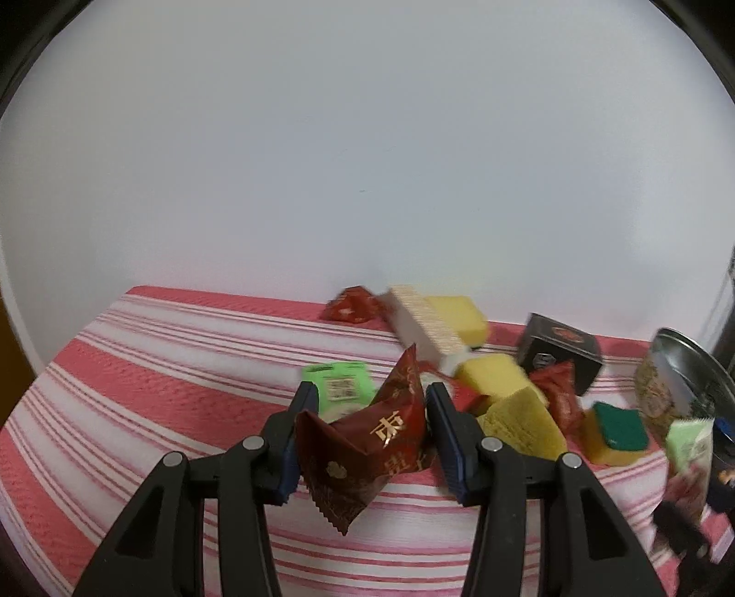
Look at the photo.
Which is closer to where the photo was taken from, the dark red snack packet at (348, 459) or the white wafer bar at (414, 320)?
dark red snack packet

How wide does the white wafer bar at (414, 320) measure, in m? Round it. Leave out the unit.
0.04

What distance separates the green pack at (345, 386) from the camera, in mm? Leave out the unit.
194

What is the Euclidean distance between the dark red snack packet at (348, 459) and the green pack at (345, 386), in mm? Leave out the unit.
111

